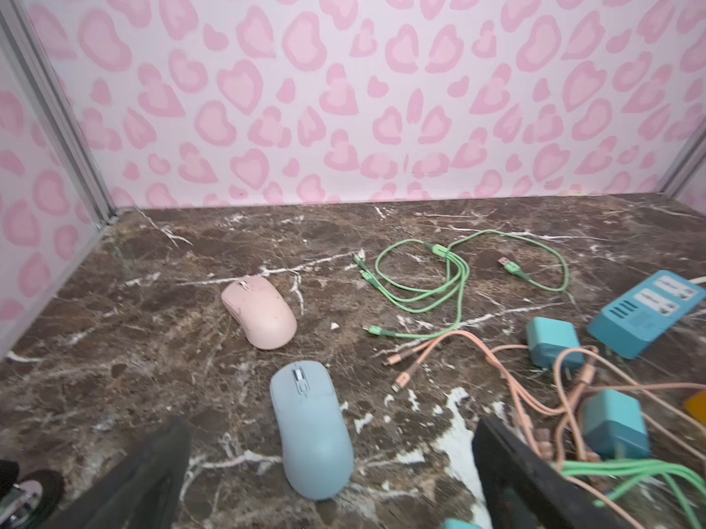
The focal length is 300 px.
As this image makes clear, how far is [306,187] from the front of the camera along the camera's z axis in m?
0.60

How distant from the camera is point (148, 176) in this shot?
0.54m

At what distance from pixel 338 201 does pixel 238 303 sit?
0.35m

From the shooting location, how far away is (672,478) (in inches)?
10.78

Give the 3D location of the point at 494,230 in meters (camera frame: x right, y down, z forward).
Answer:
(0.247, -0.057, 0.543)

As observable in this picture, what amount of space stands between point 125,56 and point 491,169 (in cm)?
67.8

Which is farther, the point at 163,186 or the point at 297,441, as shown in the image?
the point at 163,186

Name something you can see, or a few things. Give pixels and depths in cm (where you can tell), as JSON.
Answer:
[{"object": "loose pink cable", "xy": [400, 380]}, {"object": "pink mouse", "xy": [258, 311], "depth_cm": 32.8}]

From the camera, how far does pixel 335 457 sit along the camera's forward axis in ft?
0.78

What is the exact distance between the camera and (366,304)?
394 millimetres

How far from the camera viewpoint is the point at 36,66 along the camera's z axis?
0.40 m

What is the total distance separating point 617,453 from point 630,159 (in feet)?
2.17

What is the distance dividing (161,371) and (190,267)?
0.16m

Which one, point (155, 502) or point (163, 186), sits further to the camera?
point (163, 186)

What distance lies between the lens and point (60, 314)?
0.34 metres

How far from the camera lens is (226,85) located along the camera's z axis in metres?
0.47

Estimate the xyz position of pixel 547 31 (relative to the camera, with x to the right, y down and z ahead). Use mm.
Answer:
(316, -358, 509)

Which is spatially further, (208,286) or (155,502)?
(208,286)
